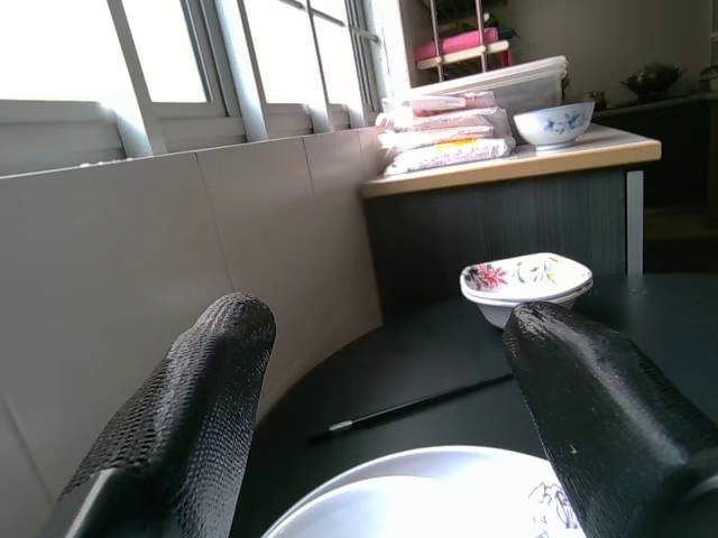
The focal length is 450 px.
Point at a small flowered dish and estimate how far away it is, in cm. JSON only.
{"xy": [534, 277], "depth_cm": 56.2}
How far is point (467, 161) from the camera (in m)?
0.749
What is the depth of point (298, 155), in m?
0.559
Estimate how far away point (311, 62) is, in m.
0.775
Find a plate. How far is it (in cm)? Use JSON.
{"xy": [507, 493], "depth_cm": 26.2}
